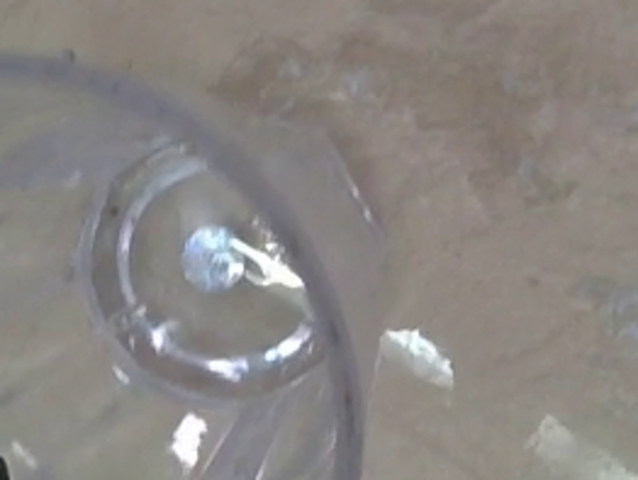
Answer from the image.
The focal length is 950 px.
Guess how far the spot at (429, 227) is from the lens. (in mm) Depth: 191 millimetres.
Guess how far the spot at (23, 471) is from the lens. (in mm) Depth: 220 millimetres.
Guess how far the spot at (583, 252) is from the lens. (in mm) Depth: 185 millimetres.
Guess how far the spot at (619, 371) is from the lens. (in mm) Depth: 188 millimetres.
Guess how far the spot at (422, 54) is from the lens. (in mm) Depth: 185 millimetres.
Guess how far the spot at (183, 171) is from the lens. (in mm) Depth: 198 millimetres.
